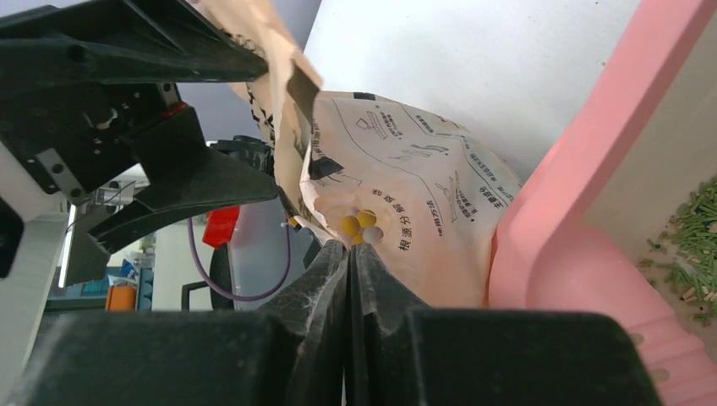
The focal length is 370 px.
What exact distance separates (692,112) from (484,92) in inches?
6.38

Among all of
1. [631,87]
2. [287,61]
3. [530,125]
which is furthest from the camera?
[530,125]

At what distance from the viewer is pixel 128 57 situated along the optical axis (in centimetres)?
16.8

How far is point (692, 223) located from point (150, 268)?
302.4cm

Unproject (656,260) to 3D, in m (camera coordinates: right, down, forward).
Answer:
(0.159, 0.032, 0.191)

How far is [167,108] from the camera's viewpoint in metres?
0.247

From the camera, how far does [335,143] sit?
0.701ft

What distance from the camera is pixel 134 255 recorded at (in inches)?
106.69

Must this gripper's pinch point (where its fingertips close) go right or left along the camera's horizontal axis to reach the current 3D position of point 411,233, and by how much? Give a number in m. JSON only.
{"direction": "right", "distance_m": 0.029}

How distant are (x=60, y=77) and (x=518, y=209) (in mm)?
218

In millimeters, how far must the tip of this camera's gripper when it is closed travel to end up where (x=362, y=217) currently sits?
26

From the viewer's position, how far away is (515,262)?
155 millimetres

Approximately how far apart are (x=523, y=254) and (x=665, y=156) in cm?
8.9

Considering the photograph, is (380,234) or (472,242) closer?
(380,234)

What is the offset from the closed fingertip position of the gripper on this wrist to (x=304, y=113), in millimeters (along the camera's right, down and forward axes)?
(-22, -60, 23)

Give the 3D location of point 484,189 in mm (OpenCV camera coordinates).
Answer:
(74, -7, 209)

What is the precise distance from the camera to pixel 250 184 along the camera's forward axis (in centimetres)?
25.6

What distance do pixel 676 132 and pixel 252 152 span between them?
18.53 inches

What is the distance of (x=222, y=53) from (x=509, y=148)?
0.695 ft

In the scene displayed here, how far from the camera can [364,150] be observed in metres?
0.214

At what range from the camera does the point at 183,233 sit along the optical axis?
2.856 m

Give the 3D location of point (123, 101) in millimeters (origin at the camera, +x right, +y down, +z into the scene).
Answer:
(-144, -62, 224)

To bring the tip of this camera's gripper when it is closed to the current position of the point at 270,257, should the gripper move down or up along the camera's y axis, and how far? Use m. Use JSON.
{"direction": "down", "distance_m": 0.099}

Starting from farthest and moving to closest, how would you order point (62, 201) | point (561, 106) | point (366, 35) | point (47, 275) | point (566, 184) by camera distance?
1. point (47, 275)
2. point (366, 35)
3. point (561, 106)
4. point (62, 201)
5. point (566, 184)

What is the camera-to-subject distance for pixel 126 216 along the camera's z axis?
9.27 inches

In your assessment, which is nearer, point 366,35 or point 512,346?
point 512,346

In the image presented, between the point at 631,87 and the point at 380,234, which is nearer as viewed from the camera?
the point at 631,87
